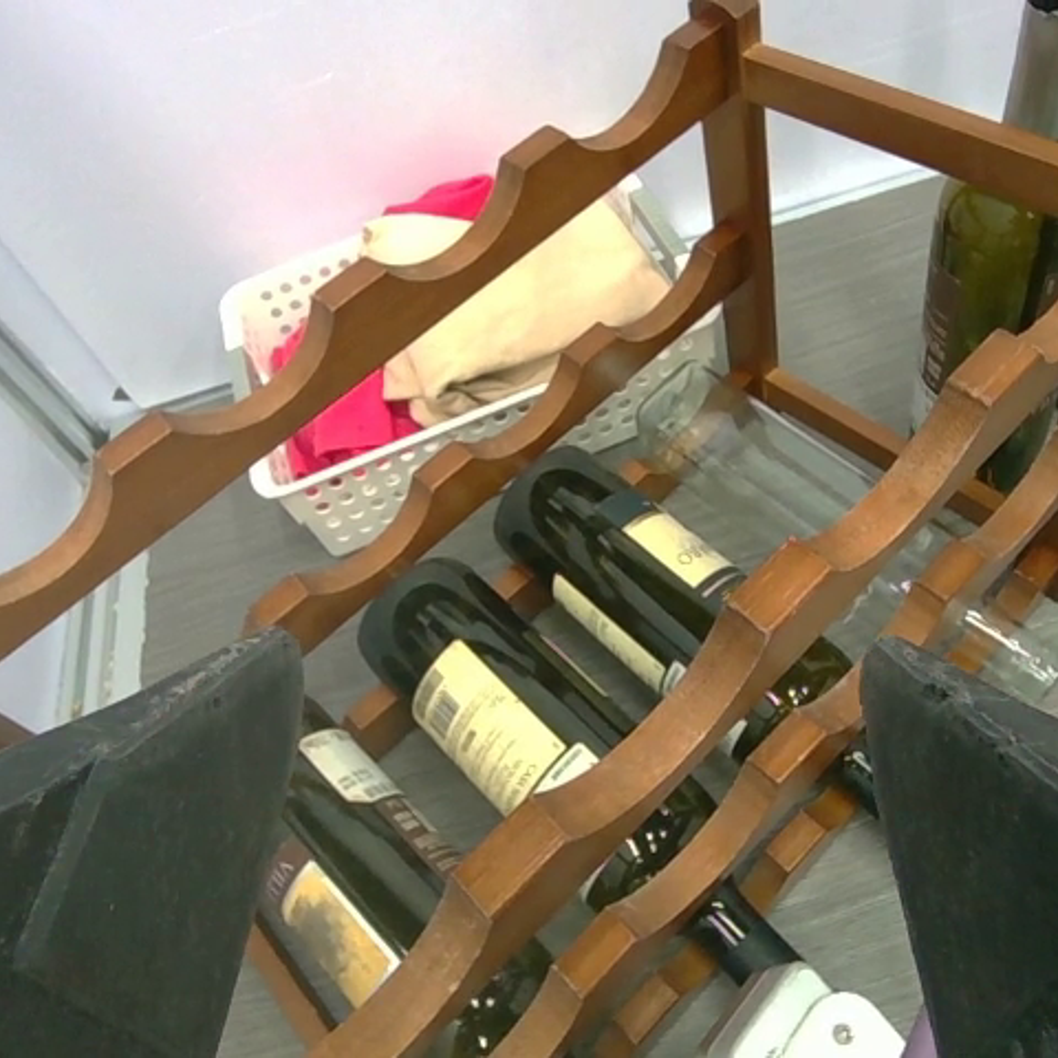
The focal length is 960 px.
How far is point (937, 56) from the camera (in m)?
0.683
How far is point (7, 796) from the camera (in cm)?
8.0
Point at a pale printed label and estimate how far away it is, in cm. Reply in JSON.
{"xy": [501, 743], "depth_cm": 43.2}
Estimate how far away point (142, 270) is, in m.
0.671
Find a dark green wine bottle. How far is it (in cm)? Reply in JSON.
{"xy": [351, 882], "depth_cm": 37.9}
